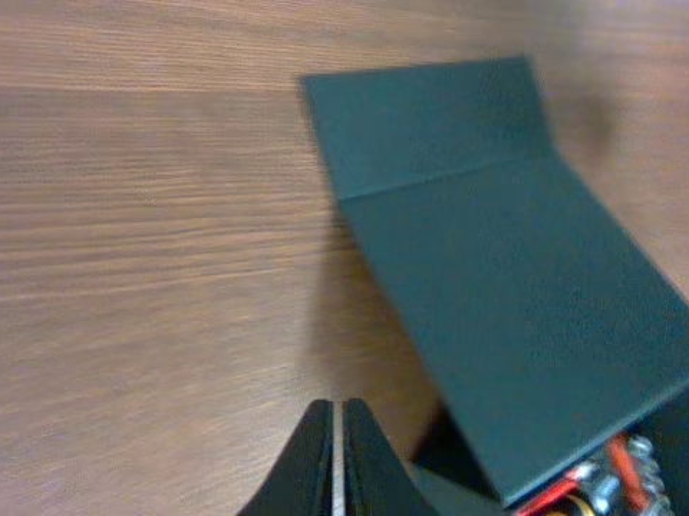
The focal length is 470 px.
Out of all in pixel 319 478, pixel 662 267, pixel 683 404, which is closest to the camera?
pixel 319 478

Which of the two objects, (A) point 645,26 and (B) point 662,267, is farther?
(A) point 645,26

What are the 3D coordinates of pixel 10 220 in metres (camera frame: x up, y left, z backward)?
(0.018, 0.155, -0.213)

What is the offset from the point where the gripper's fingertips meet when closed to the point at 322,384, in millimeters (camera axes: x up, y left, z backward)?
(-39, 11, -172)

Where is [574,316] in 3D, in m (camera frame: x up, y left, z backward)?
(-0.034, -0.136, -0.276)

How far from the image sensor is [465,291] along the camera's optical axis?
0.268 m

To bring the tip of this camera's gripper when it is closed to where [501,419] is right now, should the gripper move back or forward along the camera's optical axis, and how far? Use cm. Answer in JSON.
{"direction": "forward", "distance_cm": 13.2}

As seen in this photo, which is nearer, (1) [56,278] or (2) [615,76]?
(1) [56,278]

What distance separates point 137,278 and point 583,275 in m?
0.263

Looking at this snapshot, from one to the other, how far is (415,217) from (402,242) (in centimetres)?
2.3

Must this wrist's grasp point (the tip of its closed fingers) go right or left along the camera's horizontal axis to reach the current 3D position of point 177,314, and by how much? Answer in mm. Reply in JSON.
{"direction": "left", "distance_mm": 84}

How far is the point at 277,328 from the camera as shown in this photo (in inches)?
10.24

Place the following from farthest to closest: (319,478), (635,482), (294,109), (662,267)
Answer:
(662,267) > (635,482) > (294,109) > (319,478)

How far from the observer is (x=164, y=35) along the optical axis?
252 mm

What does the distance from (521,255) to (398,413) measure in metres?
0.125

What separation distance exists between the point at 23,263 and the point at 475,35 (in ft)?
1.075

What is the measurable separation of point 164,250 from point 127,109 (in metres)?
0.076

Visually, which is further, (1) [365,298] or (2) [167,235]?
(1) [365,298]

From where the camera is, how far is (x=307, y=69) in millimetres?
286

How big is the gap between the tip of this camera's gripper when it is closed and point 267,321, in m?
0.168

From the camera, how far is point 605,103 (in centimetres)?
40.1

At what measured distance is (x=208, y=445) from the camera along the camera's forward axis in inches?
9.38

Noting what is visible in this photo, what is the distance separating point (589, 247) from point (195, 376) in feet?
0.853

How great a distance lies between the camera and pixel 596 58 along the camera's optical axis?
403mm

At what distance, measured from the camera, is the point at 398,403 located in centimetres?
28.6

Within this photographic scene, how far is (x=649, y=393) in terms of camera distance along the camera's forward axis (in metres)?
0.258

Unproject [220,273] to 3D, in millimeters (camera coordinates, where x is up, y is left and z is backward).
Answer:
(-8, 67, -250)
